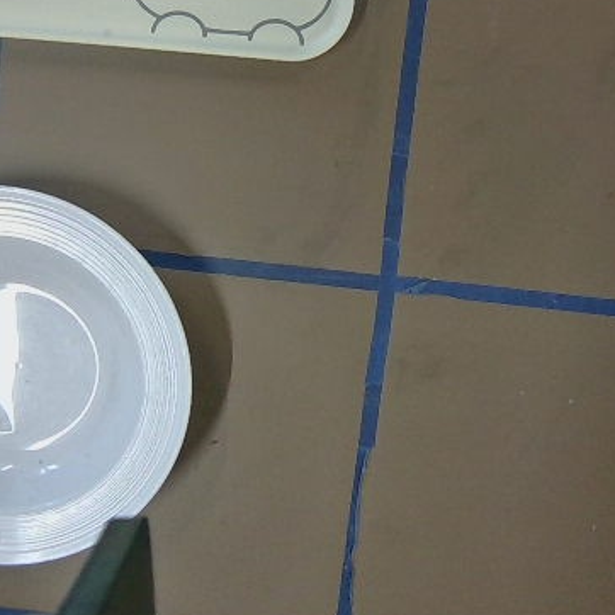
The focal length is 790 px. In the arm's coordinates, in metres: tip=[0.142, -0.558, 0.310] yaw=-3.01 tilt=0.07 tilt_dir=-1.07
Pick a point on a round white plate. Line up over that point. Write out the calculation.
Round white plate: at (2, 378)
Going straight down, the gripper lands at: (362, 316)
Gap right in the image: about -0.219 m
Gap up in the image: about -0.034 m
Image right, in the arm's axes = (cos(yaw), sin(yaw)) = (cos(-3.01), sin(-3.01)) = (-0.991, -0.131)
Image up, in the arm's axes = (-sin(yaw), cos(yaw)) = (0.131, -0.991)
Move = gap right * image right + gap up * image up = -0.219 * (-0.991, -0.131) + (-0.034) * (0.131, -0.991) = (0.213, 0.062) m
Goal = tip + move = (0.142, -0.558) + (0.213, 0.062) = (0.355, -0.496) m
Distance to move = sqrt(0.213^2 + 0.062^2) = 0.222 m
Already lined up (within 0.02 m)? 0.222 >= 0.02, so no
